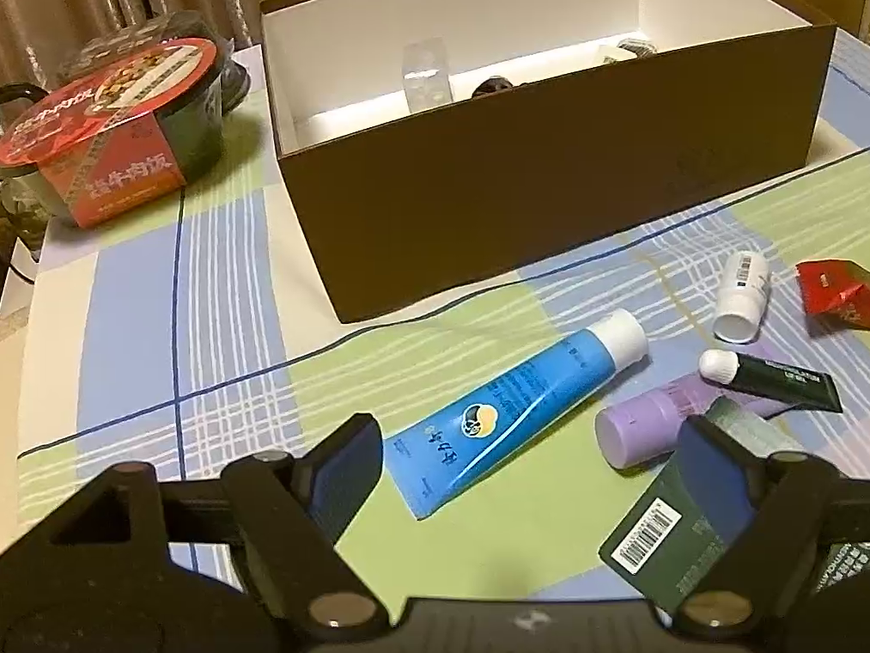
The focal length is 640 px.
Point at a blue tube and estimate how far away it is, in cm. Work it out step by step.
Location: (520, 410)
Edge pixels: (394, 485), (647, 341)
Apparent size = √((647 - 394)² + (485 - 341)²) = 291 px
Physical size ≈ 13.9 cm
Depth = focal length × physical size / apparent size = 640 × 13.9 / 291 = 30.6 cm
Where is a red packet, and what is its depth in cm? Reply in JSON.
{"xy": [854, 298], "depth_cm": 30.9}
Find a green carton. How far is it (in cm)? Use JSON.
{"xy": [666, 539], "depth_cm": 24.3}
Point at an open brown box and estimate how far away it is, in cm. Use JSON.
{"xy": [545, 169], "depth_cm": 33.5}
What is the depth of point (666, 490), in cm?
25.2
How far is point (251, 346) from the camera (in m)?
0.344
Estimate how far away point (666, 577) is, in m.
0.235
